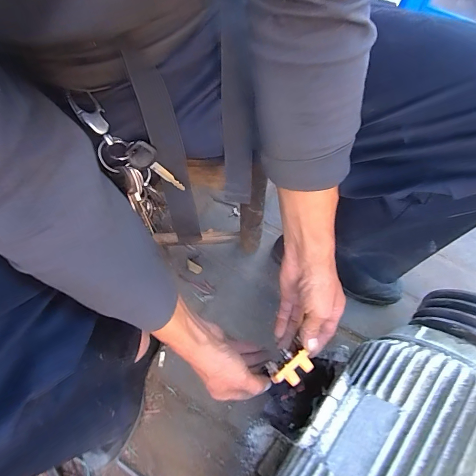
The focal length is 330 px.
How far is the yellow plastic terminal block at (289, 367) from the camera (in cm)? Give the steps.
Opposite edges: (270, 379), (312, 362)
Actual size: about 5.8 cm
Size in the image = sqrt((312 - 270)^2 + (379 - 362)^2) = 45 px
Distance = focal length * actual size / size in the image = 330 * 5.8 / 45 = 42.5 cm
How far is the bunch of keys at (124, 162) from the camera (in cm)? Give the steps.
Opposite edges: (66, 91), (156, 212)
Actual size: about 15.3 cm
Size in the image = sqrt((156 - 66)^2 + (212 - 91)^2) = 151 px
Distance = focal length * actual size / size in the image = 330 * 15.3 / 151 = 33.4 cm
